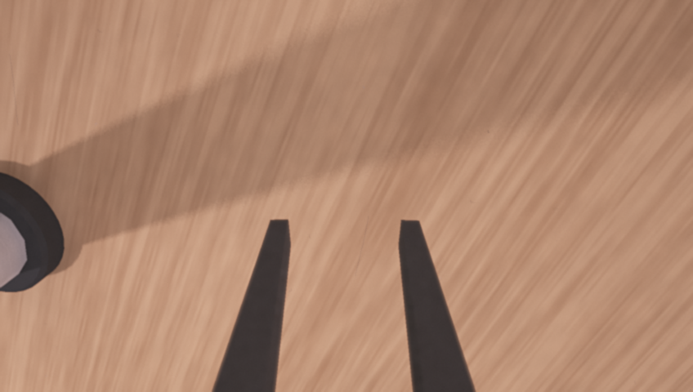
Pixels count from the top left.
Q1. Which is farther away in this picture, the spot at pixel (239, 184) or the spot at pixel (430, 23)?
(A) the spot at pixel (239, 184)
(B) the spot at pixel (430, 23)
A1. A

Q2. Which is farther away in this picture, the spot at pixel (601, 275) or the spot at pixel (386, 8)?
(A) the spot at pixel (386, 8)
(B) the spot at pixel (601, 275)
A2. B

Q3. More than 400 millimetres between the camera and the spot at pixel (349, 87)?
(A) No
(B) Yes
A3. A

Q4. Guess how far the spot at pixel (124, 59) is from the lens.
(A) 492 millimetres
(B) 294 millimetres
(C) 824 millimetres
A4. B

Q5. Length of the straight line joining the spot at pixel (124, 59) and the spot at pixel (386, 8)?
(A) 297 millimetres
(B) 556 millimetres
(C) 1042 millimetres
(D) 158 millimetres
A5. D

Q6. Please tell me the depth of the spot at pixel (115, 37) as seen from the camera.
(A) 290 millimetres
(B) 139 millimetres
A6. A

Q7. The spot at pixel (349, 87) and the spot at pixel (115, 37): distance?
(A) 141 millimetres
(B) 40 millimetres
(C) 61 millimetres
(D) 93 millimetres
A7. A

